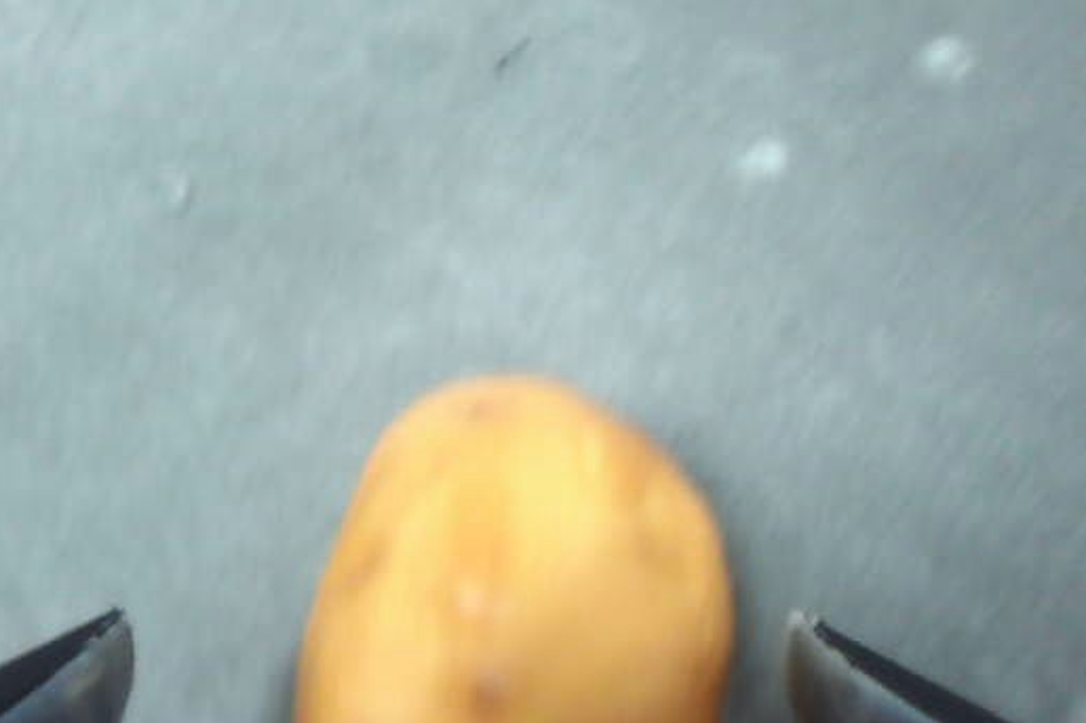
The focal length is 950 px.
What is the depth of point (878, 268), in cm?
21.7
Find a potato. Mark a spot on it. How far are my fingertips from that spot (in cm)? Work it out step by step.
Where the fingertips would meet: pixel (475, 635), depth ≈ 13.4 cm
Potato: pixel (517, 650), depth ≈ 11.2 cm
Ahead = object depth - fingertip depth = 11.2 - 13.4 = -2.2 cm
Right of the fingertips ≈ 0.5 cm
Down from the fingertips ≈ -0.3 cm
Distance = sqrt(ahead^2 + right^2 + down^2) = sqrt((-2.2)^2 + 0.5^2 + (-0.3)^2) = 2.3 cm
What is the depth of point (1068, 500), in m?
0.186
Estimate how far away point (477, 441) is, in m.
0.131
